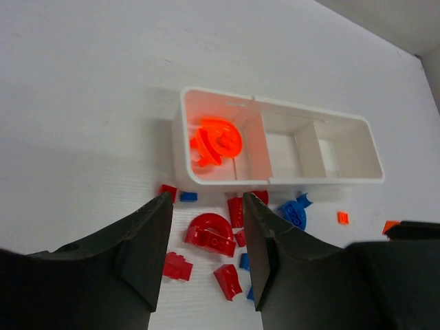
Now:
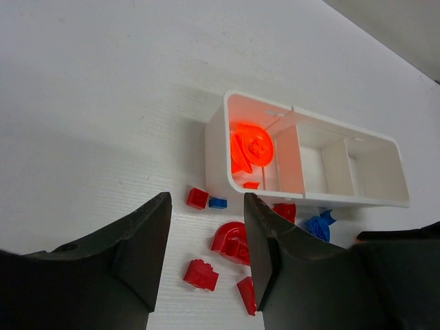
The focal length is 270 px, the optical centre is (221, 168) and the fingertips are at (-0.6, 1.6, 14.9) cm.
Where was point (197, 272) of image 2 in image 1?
[169, 264]
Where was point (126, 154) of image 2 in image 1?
[93, 158]
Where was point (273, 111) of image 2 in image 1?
[235, 102]
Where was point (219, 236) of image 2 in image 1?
[191, 228]
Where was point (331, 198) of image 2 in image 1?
[303, 181]
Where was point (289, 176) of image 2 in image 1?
[258, 164]
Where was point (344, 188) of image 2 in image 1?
[316, 171]
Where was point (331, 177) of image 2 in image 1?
[303, 160]
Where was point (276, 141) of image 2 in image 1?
[245, 131]
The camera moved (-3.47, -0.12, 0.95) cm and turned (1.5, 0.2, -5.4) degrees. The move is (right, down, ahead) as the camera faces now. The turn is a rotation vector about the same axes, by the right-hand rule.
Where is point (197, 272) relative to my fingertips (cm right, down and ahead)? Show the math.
In image 1: (169, 264)
Lens distortion: small
Corrected for the turn = (169, 264) rotated by (-1.5, -0.2, 5.4) degrees = (158, 267)
Parallax in x = 158 - 197 = -39 px
Pixels from centre = 158 - 221 = -63 px
Depth = (focal length * move right - pixels from centre * move ahead) / parallax = (270 * (-3.47) - (-63) * 0.95) / (-39) = (-936.9 - (-59.85)) / (-39) = -877.05 / (-39) = 22.5 cm
Right of the camera = (x - centre x) * depth / focal length = (197 - 221) * 22.5 / 270 = -2.0 cm
Down from the camera = (y - centre y) * depth / focal length = (272 - 168) * 22.5 / 270 = 8.7 cm
Offset = (right, down, depth) - fingertips = (-2.0, 8.7, 22.5) - (-0.6, 1.6, 14.9) = (-1.4, 7.1, 7.6) cm
Between the fingers? no
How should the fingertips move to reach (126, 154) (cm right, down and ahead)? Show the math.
In image 1: (93, 158)
Lens distortion: small
Corrected for the turn = (93, 158) rotated by (-1.5, -0.2, 5.4) degrees = (93, 153)
Parallax in x = 93 - 126 = -33 px
Pixels from centre = 93 - 221 = -128 px
Depth = (focal length * move right - pixels from centre * move ahead) / parallax = (270 * (-3.47) - (-128) * 0.95) / (-33) = (-936.9 - (-121.6)) / (-33) = -815.3 / (-33) = 24.7 cm
Right of the camera = (x - centre x) * depth / focal length = (126 - 221) * 24.7 / 270 = -8.7 cm
Down from the camera = (y - centre y) * depth / focal length = (154 - 168) * 24.7 / 270 = -1.3 cm
Offset = (right, down, depth) - fingertips = (-8.7, -1.3, 24.7) - (-0.6, 1.6, 14.9) = (-8.1, -2.9, 9.8) cm
Between the fingers? no
